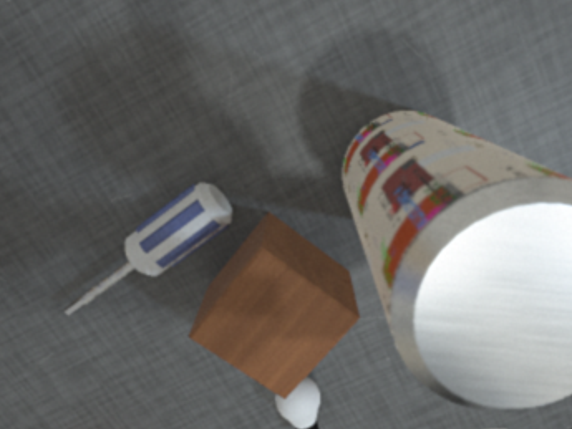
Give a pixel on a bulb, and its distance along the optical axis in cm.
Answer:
(302, 411), 23.8 cm

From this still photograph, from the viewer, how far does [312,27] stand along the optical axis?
0.685 feet

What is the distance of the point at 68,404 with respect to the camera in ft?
0.872

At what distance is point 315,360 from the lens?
199mm

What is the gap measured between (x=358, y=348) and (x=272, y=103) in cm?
12.7

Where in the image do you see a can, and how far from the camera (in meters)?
(493, 264), 0.094 meters

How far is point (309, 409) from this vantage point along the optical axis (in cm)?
23.9

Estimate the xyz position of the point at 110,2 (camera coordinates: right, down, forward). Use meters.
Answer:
(-0.069, -0.084, 0.209)

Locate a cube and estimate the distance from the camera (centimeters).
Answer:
(276, 307), 19.3 centimeters

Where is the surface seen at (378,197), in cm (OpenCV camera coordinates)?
(2.5, -0.4, 13.5)

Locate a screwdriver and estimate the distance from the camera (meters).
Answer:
[168, 237], 0.214 meters

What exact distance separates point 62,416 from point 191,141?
163 millimetres

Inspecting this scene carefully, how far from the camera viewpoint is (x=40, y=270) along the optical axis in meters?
0.244

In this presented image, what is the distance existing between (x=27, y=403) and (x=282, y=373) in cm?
15.1

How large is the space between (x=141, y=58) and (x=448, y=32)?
0.126 meters

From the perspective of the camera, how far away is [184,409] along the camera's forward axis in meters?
0.265

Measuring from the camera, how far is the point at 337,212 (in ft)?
0.759

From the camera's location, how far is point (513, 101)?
8.45 inches
